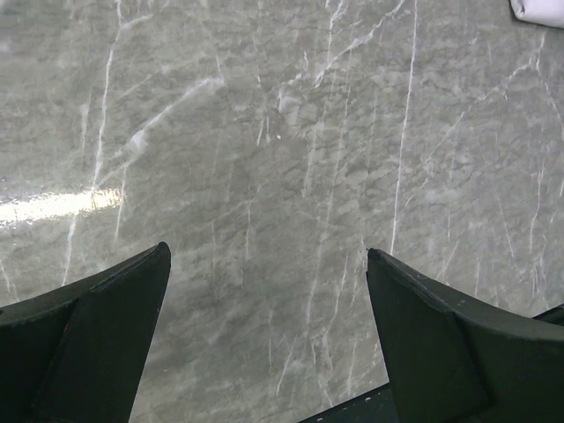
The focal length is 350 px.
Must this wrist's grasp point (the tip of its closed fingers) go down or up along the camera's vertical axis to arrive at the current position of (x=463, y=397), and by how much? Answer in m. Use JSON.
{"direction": "down", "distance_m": 0.020}

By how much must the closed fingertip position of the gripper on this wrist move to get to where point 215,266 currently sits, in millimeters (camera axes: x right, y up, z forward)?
(-48, -26, 138)

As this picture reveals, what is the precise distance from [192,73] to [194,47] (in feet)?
0.080

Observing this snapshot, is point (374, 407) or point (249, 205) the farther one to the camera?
point (374, 407)

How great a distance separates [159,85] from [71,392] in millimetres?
256

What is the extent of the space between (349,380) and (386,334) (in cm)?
23.3

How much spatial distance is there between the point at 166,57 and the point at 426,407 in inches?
11.82

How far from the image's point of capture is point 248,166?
305 mm

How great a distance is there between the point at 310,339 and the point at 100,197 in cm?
21.3

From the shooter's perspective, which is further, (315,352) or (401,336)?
(315,352)

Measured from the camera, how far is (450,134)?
400mm

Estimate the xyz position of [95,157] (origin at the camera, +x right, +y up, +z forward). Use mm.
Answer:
(-141, 43, 261)

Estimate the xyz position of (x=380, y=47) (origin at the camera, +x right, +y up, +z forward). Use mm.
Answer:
(108, 182, 373)

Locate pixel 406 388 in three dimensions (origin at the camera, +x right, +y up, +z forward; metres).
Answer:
(0.038, -0.052, 0.102)

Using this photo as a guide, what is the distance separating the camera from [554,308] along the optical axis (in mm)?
443

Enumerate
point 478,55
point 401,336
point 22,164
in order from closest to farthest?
point 401,336 < point 22,164 < point 478,55

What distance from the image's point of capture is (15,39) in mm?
248

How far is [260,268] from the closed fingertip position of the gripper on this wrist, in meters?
0.155

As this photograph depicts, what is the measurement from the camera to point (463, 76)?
417mm

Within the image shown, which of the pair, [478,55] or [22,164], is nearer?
[22,164]

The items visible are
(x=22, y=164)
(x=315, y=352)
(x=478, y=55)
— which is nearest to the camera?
(x=22, y=164)

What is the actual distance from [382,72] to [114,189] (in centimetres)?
29.3

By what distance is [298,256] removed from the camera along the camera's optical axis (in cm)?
31.5

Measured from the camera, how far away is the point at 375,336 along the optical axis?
1.110 ft

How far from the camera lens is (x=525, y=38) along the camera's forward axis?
0.470 meters

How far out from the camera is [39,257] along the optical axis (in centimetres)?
24.2

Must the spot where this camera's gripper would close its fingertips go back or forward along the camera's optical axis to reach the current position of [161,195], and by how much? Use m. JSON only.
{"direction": "forward", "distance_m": 0.127}
